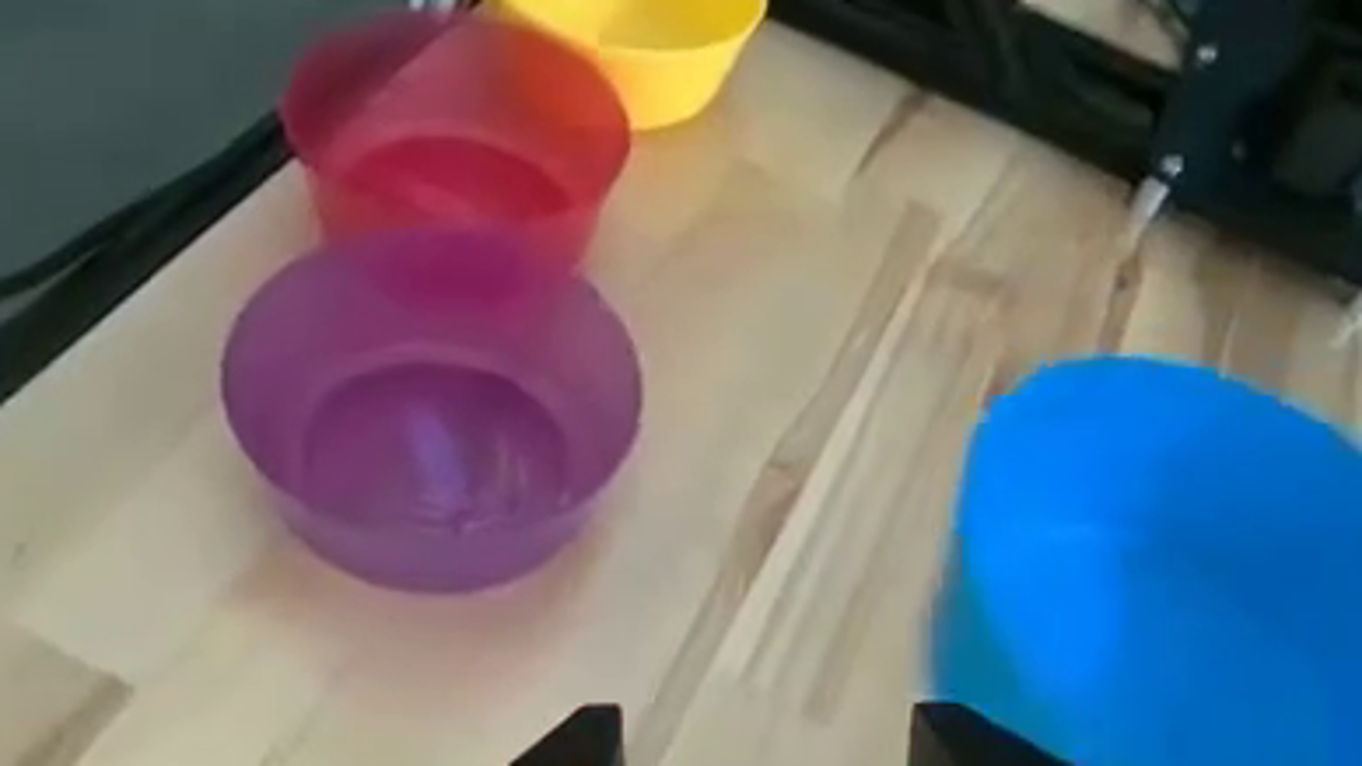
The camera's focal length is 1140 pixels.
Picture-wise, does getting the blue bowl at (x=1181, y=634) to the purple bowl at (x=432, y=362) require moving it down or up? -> up
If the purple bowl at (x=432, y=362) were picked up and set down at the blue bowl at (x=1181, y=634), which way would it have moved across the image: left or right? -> right
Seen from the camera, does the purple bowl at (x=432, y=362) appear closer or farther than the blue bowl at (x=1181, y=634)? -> farther
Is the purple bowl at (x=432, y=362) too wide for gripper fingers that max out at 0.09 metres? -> yes
